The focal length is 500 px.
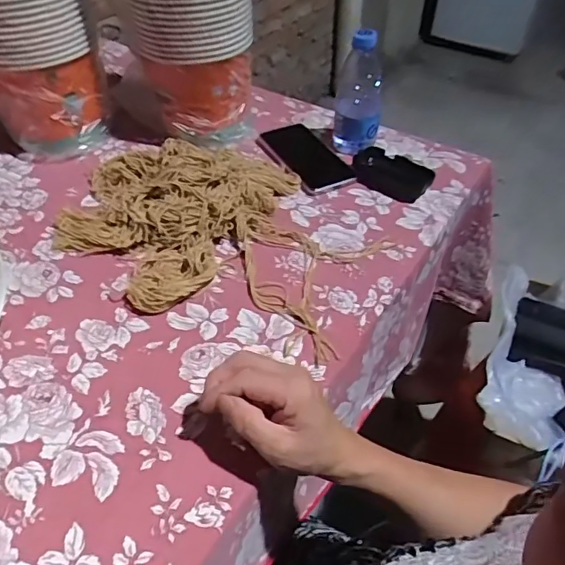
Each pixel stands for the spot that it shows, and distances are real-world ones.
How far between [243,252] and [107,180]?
223 millimetres

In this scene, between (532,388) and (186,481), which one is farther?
(532,388)

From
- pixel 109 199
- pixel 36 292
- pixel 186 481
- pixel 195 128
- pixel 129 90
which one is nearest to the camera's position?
pixel 186 481

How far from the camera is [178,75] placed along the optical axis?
666mm

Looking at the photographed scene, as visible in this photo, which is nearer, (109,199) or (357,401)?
(357,401)

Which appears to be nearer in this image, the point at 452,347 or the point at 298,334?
the point at 298,334

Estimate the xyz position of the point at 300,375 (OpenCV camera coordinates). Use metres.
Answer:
(0.014, 0.073, 0.388)

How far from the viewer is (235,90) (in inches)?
27.94

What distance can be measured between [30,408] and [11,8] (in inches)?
19.32

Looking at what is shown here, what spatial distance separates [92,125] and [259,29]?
4.631 ft

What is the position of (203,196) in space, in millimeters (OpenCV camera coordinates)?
(-92, -100, 582)

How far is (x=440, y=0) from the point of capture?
2431 millimetres

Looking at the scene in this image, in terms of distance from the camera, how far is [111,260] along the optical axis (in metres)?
0.58

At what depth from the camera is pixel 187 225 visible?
573 millimetres

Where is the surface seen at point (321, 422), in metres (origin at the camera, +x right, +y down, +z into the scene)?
(0.029, 0.106, 0.378)

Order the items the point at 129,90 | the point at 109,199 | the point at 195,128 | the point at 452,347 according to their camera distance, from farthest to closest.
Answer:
the point at 452,347
the point at 129,90
the point at 195,128
the point at 109,199

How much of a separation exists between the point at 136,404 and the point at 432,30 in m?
2.62

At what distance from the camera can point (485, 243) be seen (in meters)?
0.79

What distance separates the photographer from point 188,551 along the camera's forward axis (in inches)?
14.30

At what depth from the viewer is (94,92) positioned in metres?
0.72

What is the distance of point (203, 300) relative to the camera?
0.54 m

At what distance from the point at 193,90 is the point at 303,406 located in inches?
19.25

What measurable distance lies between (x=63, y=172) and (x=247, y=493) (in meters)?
0.54
